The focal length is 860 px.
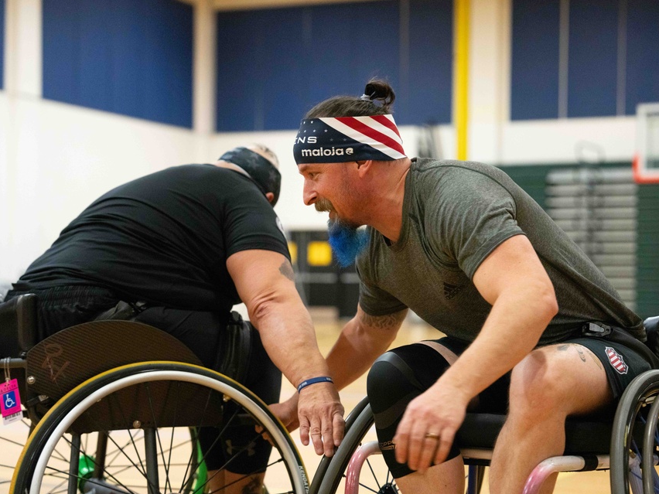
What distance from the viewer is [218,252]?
2070 mm

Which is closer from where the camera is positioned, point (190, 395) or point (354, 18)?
point (190, 395)

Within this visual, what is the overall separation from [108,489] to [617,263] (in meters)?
10.3

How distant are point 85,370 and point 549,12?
11.2 metres

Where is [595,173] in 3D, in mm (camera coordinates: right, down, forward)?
(3555, -980, 11352)

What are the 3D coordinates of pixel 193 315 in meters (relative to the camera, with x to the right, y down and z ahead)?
(-0.32, 0.16, 2.02)

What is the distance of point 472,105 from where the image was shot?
12029 millimetres

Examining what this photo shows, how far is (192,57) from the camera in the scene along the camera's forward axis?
543 inches

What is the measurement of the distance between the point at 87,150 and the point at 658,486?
36.5 feet

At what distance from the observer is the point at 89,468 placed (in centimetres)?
247

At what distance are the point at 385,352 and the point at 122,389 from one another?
0.55 meters

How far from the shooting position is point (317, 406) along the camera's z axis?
175 cm

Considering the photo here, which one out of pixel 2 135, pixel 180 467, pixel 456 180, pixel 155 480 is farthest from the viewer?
pixel 2 135

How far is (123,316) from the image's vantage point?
6.34 feet

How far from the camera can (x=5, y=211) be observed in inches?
420

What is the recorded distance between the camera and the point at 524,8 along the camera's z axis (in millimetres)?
11918

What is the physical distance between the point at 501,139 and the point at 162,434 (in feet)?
29.6

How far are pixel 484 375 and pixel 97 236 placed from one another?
3.51ft

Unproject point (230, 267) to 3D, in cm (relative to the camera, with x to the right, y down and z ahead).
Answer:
(-24, 5, 204)

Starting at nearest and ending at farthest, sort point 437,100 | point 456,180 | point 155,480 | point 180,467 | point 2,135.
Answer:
1. point 456,180
2. point 155,480
3. point 180,467
4. point 2,135
5. point 437,100

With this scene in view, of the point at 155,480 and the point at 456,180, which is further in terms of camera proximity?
the point at 155,480

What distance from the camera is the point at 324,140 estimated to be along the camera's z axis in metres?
1.69

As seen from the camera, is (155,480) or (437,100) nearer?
(155,480)
